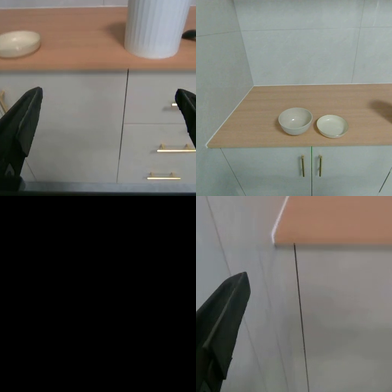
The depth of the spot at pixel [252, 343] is 34.9 cm.
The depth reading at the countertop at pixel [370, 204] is 51.8 cm.
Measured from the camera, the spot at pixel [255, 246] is 34.1 cm away.
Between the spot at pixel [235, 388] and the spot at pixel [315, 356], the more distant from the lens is the spot at pixel [315, 356].
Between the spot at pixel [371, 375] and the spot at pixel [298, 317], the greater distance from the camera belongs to the spot at pixel [371, 375].
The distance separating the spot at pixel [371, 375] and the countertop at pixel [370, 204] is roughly 49.5 cm.
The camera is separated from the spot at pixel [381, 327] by 57.9 cm.
